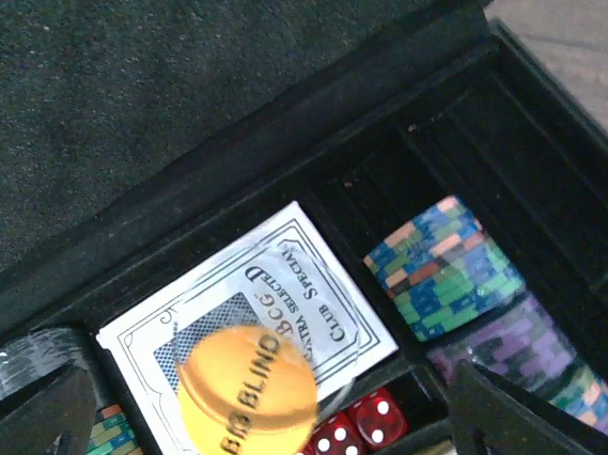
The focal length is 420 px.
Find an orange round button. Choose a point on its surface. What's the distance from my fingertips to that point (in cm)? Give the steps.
Where the fingertips would meet: pixel (270, 389), depth ≈ 9.5 cm
Orange round button: pixel (248, 386), depth ≈ 14.1 cm
Forward = object depth − fingertip depth = 14.1 − 9.5 = 4.6 cm
Right of the fingertips ≈ -0.7 cm
Down from the fingertips ≈ 1.5 cm
Distance = √(forward² + right² + down²) = √(4.6² + (-0.7)² + 1.5²) = 4.9 cm
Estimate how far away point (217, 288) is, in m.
0.152
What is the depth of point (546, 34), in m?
0.187
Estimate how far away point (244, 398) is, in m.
0.141
